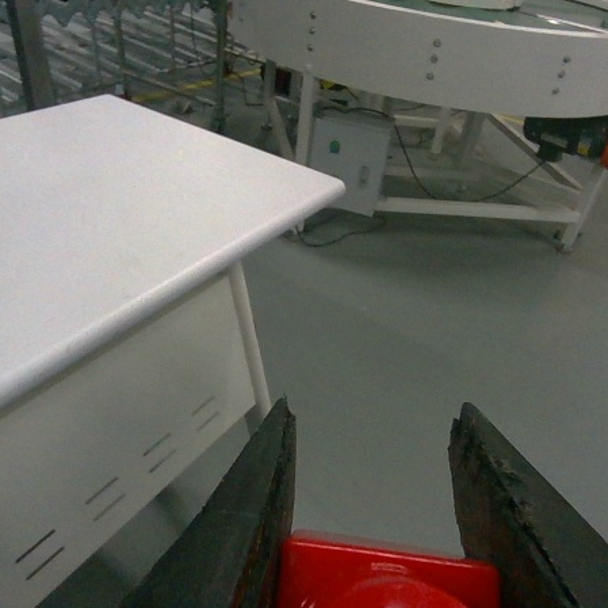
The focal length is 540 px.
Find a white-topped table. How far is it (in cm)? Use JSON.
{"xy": [45, 243], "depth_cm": 56.2}
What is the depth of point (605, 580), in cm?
6.2
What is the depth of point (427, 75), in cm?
154.9
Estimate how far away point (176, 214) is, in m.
0.63
